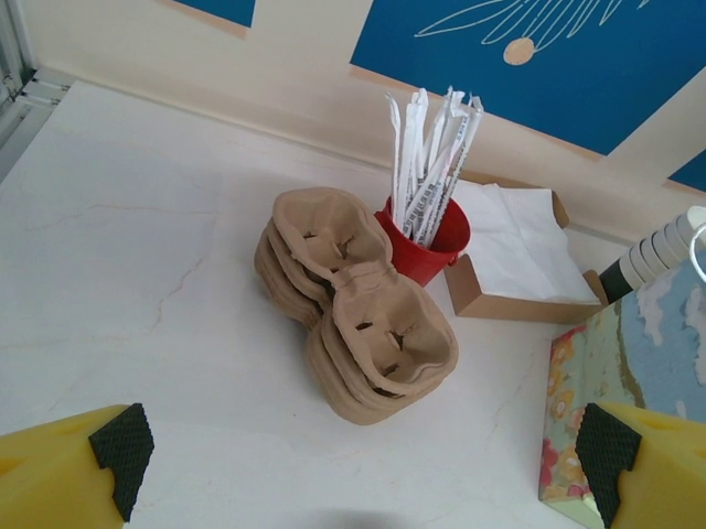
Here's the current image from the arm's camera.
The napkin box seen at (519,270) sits 56 centimeters from the camera.
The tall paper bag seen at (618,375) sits 42 centimeters from the camera.
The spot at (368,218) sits 44 centimeters from the camera.
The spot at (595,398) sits 44 centimeters from the camera.
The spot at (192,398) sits 38 centimeters from the camera.
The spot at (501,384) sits 51 centimeters from the camera.
